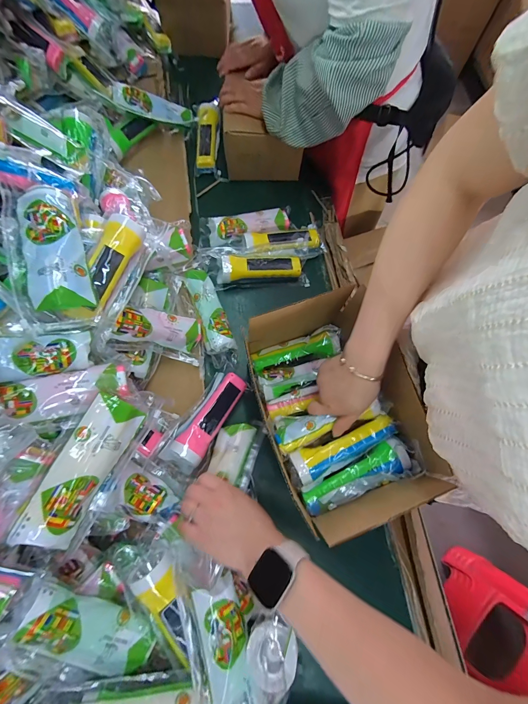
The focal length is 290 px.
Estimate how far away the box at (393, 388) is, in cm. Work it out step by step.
Edges: (295, 303), (385, 524)
True size ≈ 34.9 cm
Size in pixels = √((385 − 295)² + (524 − 303)²) = 239 px
Distance = focal length × true size / size in pixels = 290 × 34.9 / 239 = 42.3 cm
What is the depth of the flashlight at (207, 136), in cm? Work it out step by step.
Edges: (209, 102), (206, 172)
True size ≈ 16.3 cm
Size in pixels = √((209 − 206)² + (172 − 102)²) = 70 px
Distance = focal length × true size / size in pixels = 290 × 16.3 / 70 = 67.5 cm
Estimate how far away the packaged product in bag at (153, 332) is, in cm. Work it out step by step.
Edges: (116, 319), (200, 344)
True size ≈ 14.4 cm
Size in pixels = √((200 − 116)² + (344 − 319)²) = 88 px
Distance = focal length × true size / size in pixels = 290 × 14.4 / 88 = 47.5 cm
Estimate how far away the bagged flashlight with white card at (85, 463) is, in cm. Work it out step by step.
Edges: (139, 394), (39, 550)
True size ≈ 22.3 cm
Size in pixels = √((139 − 39)² + (550 − 394)²) = 185 px
Distance = focal length × true size / size in pixels = 290 × 22.3 / 185 = 35.0 cm
